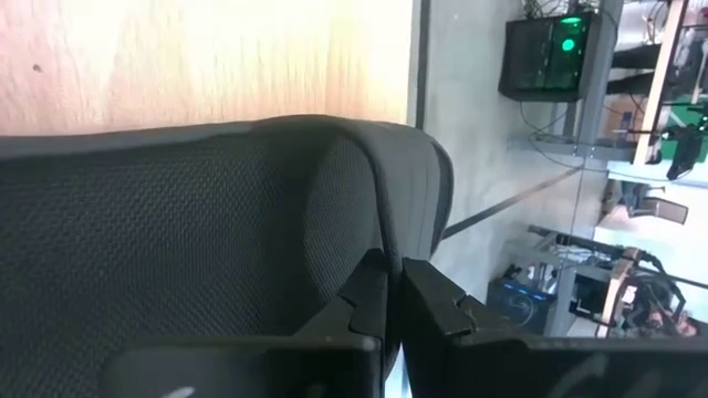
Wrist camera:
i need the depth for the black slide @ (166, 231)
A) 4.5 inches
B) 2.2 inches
A

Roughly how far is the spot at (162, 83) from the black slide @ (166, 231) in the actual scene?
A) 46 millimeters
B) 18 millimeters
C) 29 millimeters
A

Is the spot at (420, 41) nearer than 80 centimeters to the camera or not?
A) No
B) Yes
A

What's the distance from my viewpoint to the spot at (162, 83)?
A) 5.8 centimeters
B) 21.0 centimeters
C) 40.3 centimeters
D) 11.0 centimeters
D

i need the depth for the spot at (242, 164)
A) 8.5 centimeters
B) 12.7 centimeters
B

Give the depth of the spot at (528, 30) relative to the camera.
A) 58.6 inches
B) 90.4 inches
B

